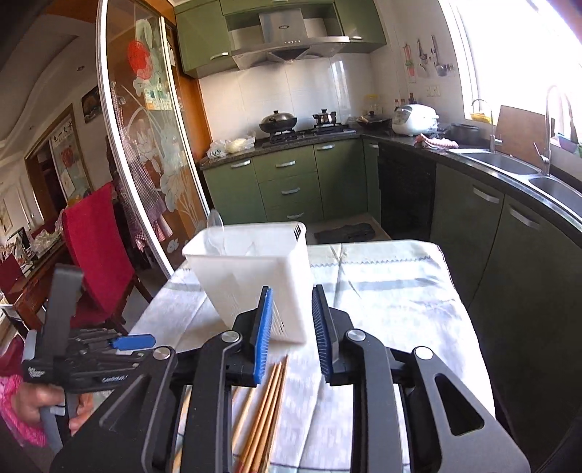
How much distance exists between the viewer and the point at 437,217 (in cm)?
88.5

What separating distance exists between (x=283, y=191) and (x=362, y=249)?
136.8 centimetres

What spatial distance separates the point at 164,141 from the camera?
1094 millimetres

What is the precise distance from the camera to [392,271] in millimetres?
368

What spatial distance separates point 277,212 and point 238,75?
1.390m

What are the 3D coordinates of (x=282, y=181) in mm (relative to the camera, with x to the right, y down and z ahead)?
(-55, -454, 1692)

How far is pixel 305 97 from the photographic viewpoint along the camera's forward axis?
1.815 m

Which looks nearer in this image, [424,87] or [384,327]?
[384,327]

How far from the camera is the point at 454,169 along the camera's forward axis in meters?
0.667

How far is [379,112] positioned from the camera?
176.3 centimetres

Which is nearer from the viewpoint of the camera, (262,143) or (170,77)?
(170,77)

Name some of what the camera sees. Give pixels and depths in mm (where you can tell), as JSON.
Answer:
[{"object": "red chair", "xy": [98, 250], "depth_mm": 790}, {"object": "sink", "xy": [509, 163]}]

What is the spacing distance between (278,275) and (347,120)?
2.178m

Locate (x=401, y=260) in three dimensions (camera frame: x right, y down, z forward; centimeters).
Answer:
(21.2, 3.9, 38.5)

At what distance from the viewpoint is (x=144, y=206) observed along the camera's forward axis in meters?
0.907

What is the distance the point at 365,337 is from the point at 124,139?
3.546ft

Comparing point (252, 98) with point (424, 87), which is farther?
point (252, 98)

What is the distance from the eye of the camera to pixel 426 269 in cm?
34.8
